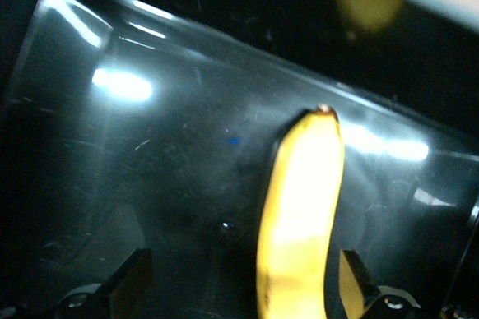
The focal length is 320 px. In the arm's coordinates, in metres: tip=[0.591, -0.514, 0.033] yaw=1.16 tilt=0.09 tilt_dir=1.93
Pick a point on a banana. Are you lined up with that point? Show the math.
Banana: pixel (300, 210)
Going straight down, the gripper lands at: (245, 246)
Error right in the image ≈ 0.028 m
Error up in the image ≈ 0.031 m
Image right, in the arm's axes = (cos(yaw), sin(yaw)) = (cos(1.16), sin(1.16)) = (0.399, 0.917)
Image up, in the arm's axes = (-sin(yaw), cos(yaw)) = (-0.917, 0.399)
Move = error right · image right + error up · image up = 0.028 · (0.399, 0.917) + 0.031 · (-0.917, 0.399) = (-0.017, 0.038) m
Target = tip + move = (0.591, -0.514) + (-0.017, 0.038) = (0.574, -0.476) m
Length of the move = √((-0.017)² + 0.038²) = 0.042 m
Lined up (within 0.02 m)? 0.042 ≥ 0.02, so no
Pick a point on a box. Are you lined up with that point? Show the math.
Box: pixel (165, 152)
Going straight down, the gripper lands at: (245, 246)
Error right in the image ≈ -0.047 m
Error up in the image ≈ 0.059 m
Image right, in the arm's axes = (cos(yaw), sin(yaw)) = (cos(1.16), sin(1.16)) = (0.399, 0.917)
Image up, in the arm's axes = (-sin(yaw), cos(yaw)) = (-0.917, 0.399)
Move = error right · image right + error up · image up = -0.047 · (0.399, 0.917) + 0.059 · (-0.917, 0.399) = (-0.073, -0.020) m
Target = tip + move = (0.591, -0.514) + (-0.073, -0.020) = (0.518, -0.534) m
Length of the move = √((-0.073)² + (-0.020)²) = 0.076 m
Lined up (within 0.02 m)? 0.076 ≥ 0.02, so no
